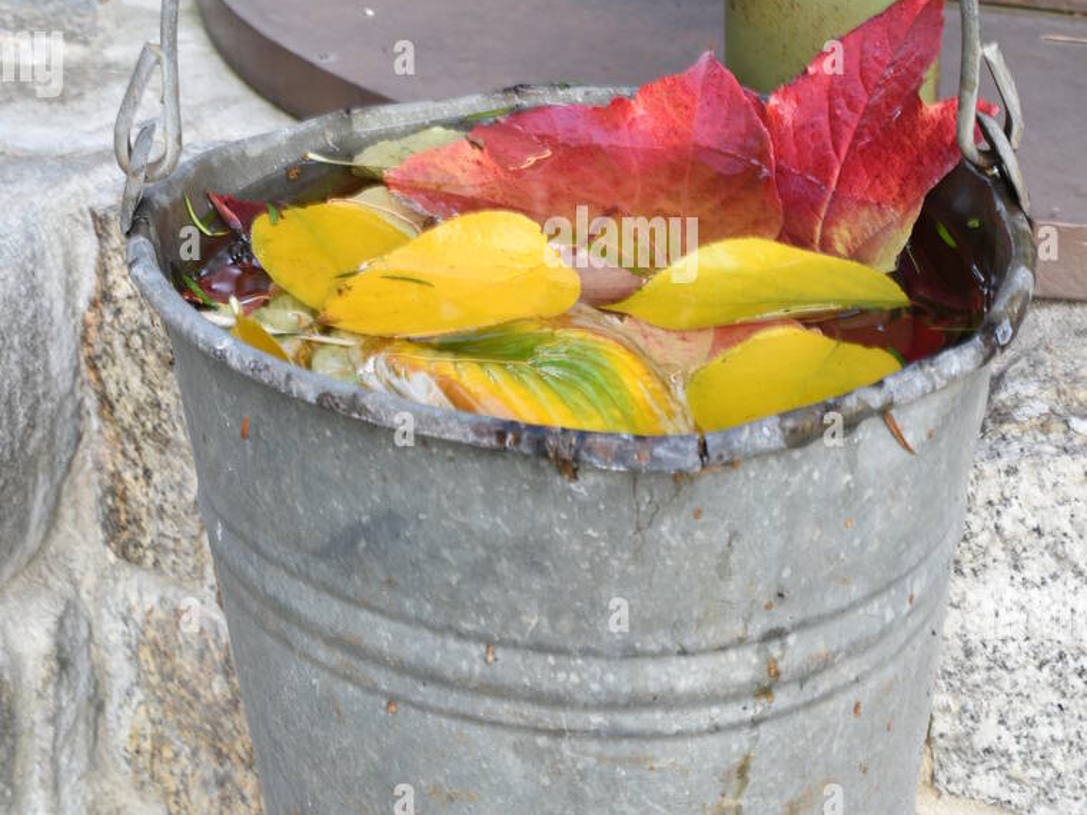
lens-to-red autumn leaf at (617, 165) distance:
41.9in
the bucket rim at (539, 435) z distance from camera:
35.7in
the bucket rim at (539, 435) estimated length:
10.5in
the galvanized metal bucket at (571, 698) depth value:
38.4in
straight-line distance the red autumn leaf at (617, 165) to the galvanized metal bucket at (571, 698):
7.7in
